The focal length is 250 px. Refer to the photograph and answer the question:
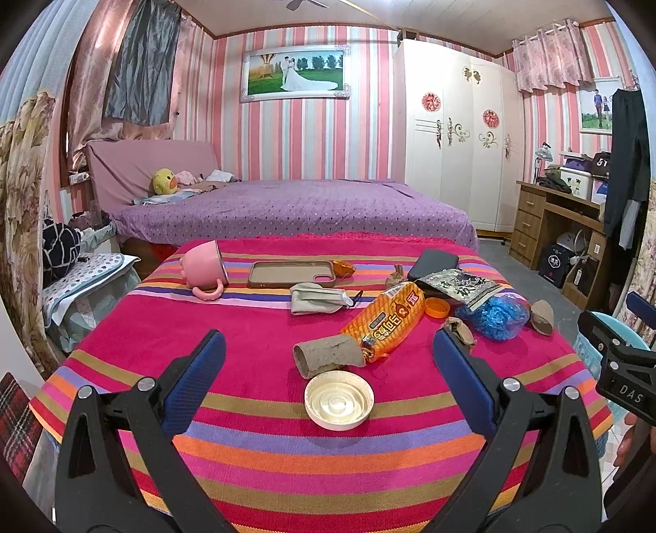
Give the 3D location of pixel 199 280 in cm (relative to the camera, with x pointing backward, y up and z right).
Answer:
(-36.8, -3.2, -20.4)

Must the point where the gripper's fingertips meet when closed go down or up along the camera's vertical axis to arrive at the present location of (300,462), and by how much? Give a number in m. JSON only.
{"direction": "down", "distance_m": 0.122}

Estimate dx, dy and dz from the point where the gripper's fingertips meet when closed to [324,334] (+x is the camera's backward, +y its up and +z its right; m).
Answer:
(-0.173, -0.056, -0.004)

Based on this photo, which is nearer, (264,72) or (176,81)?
(176,81)

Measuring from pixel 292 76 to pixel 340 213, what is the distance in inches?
95.92

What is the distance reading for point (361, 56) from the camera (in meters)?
2.319

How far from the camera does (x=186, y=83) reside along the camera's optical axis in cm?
195.2

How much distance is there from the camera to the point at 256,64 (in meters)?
2.359

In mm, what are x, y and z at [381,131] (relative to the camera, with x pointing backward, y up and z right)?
(-2714, 1545, 644)

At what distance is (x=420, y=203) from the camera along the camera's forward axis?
1290mm

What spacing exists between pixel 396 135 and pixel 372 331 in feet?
9.252

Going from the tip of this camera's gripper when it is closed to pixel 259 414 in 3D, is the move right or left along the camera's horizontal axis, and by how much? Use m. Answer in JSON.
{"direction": "left", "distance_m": 0.061}

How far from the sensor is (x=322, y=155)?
9.341 ft

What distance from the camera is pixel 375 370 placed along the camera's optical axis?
9.62 inches

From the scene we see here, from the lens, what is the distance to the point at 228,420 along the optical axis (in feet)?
0.591

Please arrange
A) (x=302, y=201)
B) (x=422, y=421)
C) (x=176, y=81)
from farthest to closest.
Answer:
(x=176, y=81) → (x=302, y=201) → (x=422, y=421)

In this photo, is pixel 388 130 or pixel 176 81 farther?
pixel 388 130

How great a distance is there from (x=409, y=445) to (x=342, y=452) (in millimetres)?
56

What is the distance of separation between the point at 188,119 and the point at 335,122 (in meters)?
1.718

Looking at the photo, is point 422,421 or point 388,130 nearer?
point 422,421

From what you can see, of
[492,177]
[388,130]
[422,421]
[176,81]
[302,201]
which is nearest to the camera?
[422,421]

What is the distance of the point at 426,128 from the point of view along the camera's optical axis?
2.133 metres

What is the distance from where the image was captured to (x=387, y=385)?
22.6cm

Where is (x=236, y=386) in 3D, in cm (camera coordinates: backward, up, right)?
(-21.7, -12.4, -9.0)

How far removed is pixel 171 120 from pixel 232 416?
8.250ft

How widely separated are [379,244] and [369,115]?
106.96 inches

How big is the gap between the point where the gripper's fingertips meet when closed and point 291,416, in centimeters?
12.3
